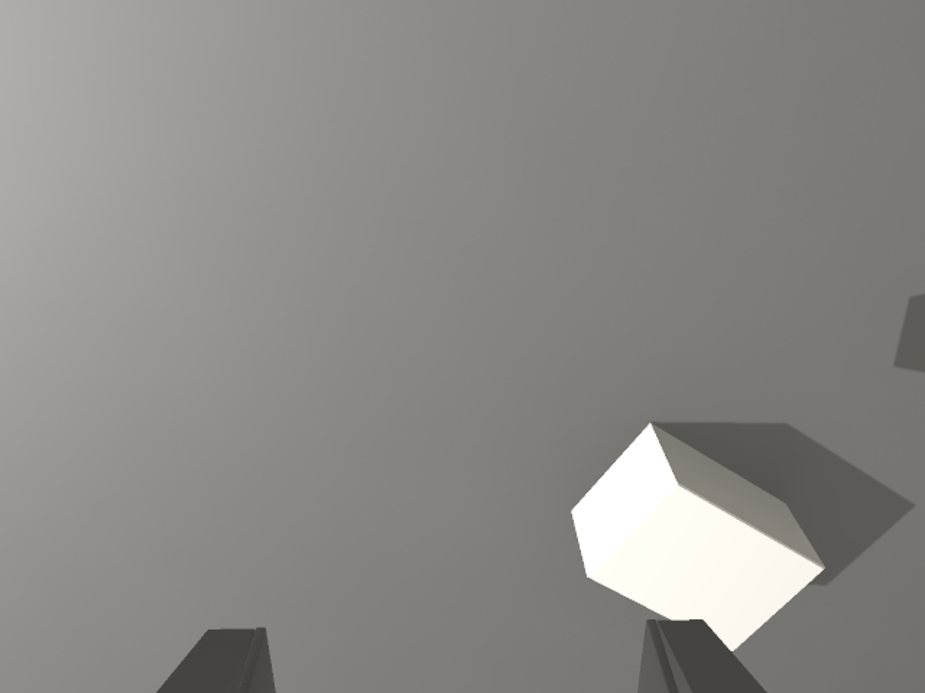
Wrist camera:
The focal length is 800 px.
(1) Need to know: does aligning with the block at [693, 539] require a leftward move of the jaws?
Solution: No.
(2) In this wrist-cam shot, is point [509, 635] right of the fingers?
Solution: Yes.
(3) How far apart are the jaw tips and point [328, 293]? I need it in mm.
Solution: ~110 millimeters.
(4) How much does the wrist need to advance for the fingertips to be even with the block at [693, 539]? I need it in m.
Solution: ~0.080 meters.
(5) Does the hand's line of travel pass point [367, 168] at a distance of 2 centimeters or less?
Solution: No.
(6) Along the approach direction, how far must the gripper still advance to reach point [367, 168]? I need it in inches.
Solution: ~4.1 inches.
